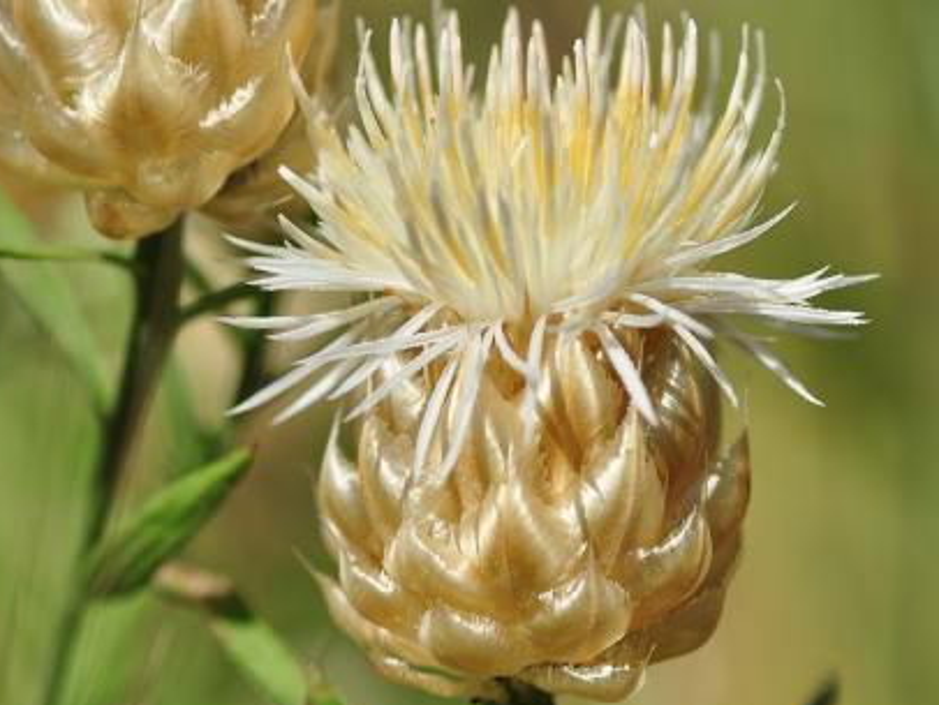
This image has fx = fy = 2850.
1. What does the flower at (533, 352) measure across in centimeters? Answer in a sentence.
The true width of the flower at (533, 352) is 3 cm.
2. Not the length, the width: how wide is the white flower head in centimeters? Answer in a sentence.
The white flower head is approximately 2 cm in width.
